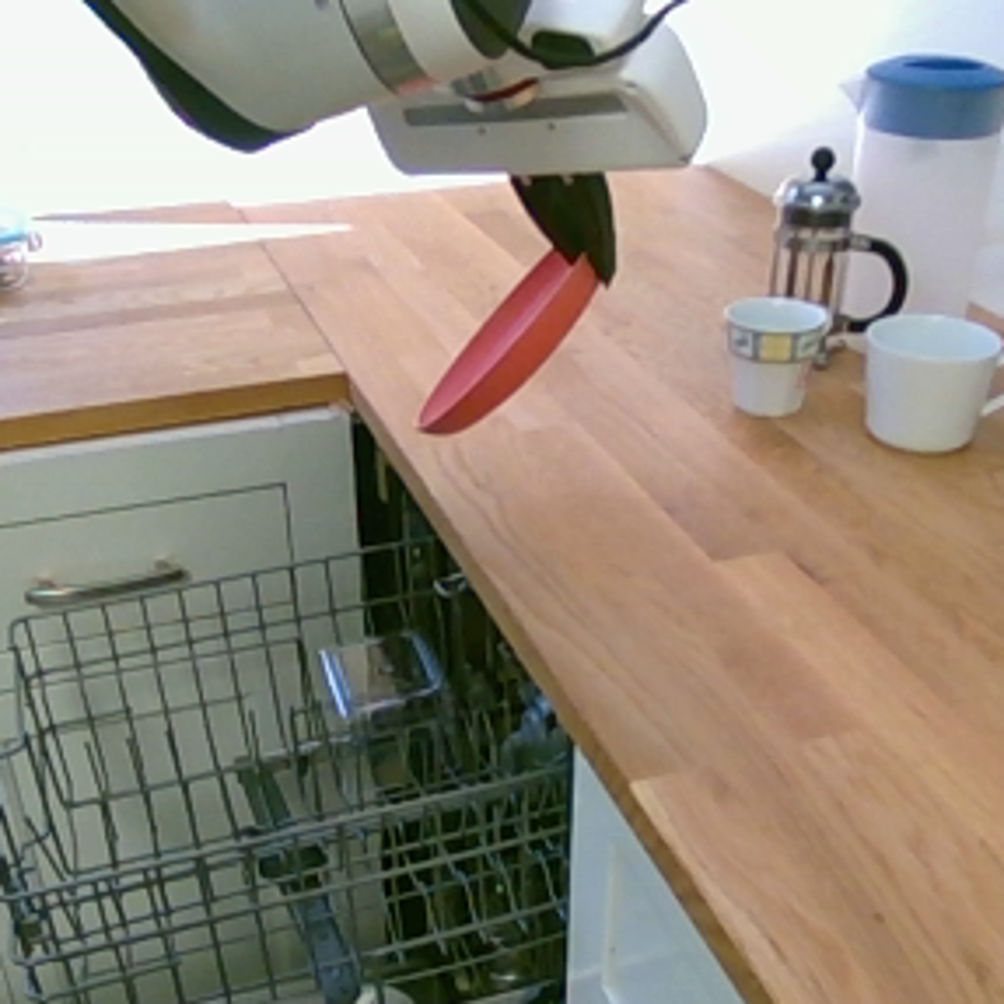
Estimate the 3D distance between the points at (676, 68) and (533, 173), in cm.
11.9
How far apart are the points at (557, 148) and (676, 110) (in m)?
0.080
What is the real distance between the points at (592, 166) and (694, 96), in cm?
7.0
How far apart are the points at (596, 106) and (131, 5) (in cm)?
26.6
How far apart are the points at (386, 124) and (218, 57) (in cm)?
20.8
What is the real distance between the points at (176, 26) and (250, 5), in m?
0.034
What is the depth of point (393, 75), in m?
0.601
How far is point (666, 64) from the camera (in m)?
0.699
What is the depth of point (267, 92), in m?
0.613
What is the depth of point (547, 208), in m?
0.818
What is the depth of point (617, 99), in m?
0.718
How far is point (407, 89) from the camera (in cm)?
61.2
